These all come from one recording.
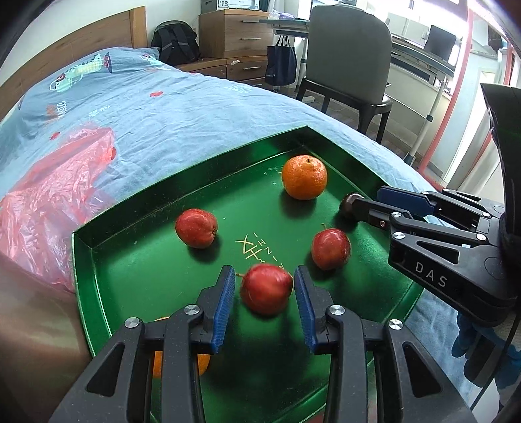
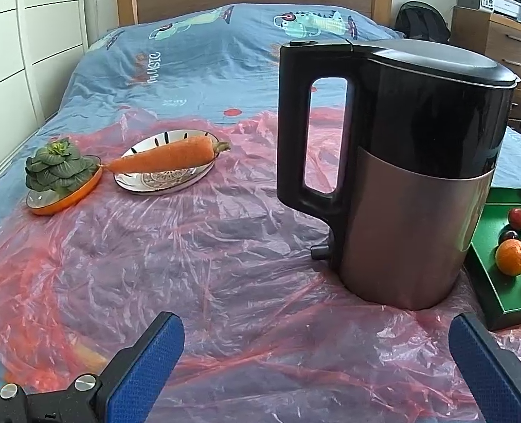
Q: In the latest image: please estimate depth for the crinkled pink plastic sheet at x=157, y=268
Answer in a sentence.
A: The camera is 13.8 inches from the crinkled pink plastic sheet at x=157, y=268.
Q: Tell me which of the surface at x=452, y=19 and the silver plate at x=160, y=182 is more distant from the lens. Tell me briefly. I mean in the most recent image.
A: Looks like the surface at x=452, y=19.
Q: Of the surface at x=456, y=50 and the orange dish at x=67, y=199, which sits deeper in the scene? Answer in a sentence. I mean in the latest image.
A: My answer is the orange dish at x=67, y=199.
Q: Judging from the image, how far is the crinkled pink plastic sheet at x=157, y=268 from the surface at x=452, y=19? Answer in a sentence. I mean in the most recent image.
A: They're about 83.8 inches apart.
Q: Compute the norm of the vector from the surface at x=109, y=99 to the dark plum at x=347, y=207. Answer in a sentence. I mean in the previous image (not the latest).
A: That's roughly 30.7 inches.
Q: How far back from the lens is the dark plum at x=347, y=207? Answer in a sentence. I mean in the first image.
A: It's about 7.2 inches away.
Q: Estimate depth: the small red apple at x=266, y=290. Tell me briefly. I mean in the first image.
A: 4.6 inches, roughly.
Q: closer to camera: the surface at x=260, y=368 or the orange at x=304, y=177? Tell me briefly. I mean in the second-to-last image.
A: The surface at x=260, y=368.
